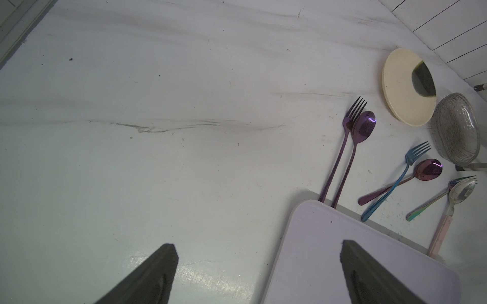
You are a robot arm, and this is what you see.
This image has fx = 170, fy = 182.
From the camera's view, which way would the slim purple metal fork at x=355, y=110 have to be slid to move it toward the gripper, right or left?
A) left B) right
A
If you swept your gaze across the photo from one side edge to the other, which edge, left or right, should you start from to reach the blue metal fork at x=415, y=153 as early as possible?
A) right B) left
A
